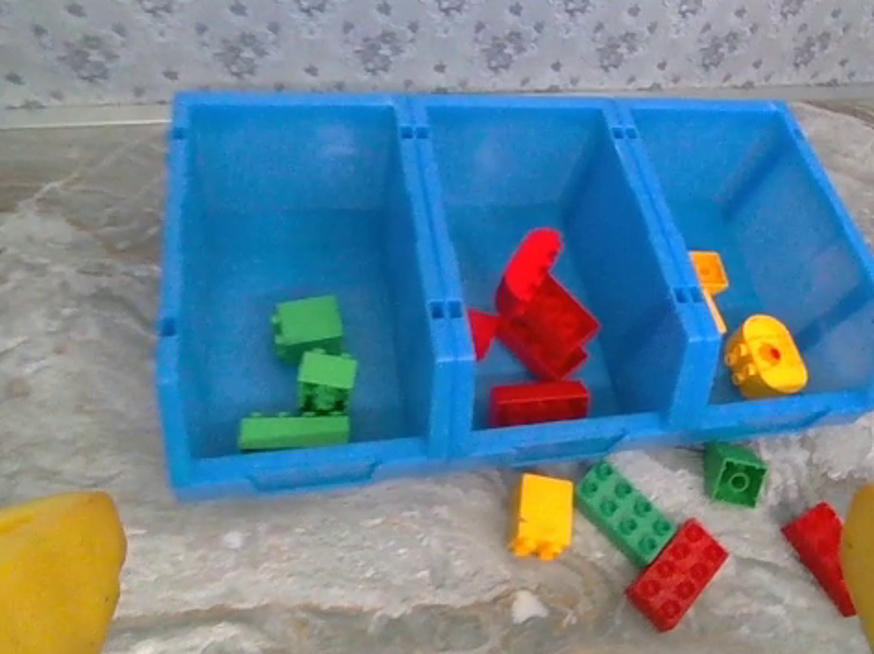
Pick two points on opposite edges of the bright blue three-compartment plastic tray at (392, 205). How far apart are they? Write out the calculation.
Physical size: about 25.0 cm
Edges: (532, 98), (532, 462)
Size in the image = 462 - 98 = 364 px
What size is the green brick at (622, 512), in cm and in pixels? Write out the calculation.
Physical size: about 6.3 cm
Edges: (585, 477), (661, 550)
Size in the image = sqrt((661 - 585)^2 + (550 - 477)^2) = 105 px
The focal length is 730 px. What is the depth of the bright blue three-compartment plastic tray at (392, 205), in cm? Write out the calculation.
Depth = focal length * physical size / size in the image = 730 * 25.0 / 364 = 50.1 cm
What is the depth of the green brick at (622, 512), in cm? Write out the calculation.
Depth = focal length * physical size / size in the image = 730 * 6.3 / 105 = 43.8 cm
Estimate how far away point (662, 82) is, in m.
0.753
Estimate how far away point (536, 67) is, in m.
0.695
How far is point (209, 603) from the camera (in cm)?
40.4
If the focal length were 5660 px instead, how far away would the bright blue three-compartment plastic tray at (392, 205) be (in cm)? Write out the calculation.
Depth = focal length * physical size / size in the image = 5660 * 25.0 / 364 = 388.7 cm
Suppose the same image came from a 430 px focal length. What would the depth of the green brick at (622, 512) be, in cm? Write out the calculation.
Depth = focal length * physical size / size in the image = 430 * 6.3 / 105 = 25.8 cm
